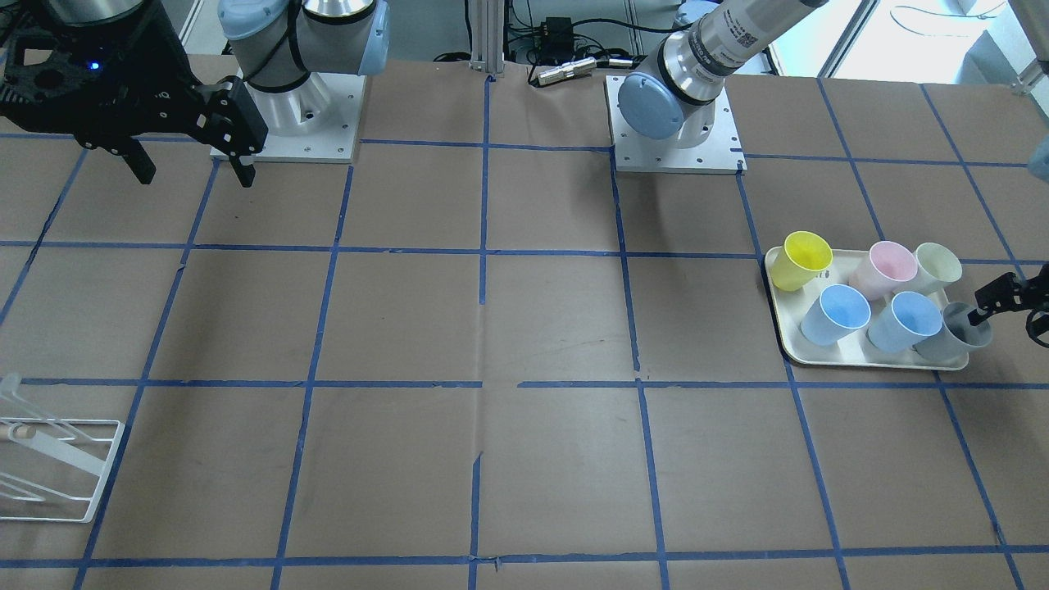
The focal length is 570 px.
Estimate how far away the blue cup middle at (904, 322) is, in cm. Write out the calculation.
Real span ≈ 7.2 cm
Edge pixels: (892, 301), (915, 344)
Span in the image = √((915 − 892)² + (344 − 301)²) = 49 px
Depth = focal length × real span / span in the image = 570 × 7.2 / 49 = 83.8 cm
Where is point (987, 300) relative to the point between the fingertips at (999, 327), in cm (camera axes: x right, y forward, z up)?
-6.3, -5.6, 4.1
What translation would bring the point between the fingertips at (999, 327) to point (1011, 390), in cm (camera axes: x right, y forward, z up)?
4.5, 3.1, -10.0
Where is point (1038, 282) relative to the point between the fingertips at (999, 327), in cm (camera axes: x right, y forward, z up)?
-2.5, -9.4, 6.5
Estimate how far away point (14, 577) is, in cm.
69.3
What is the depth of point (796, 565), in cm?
74.7
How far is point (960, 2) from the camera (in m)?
2.651
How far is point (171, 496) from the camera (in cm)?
75.3
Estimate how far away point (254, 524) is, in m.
0.743
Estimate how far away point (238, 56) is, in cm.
94.8
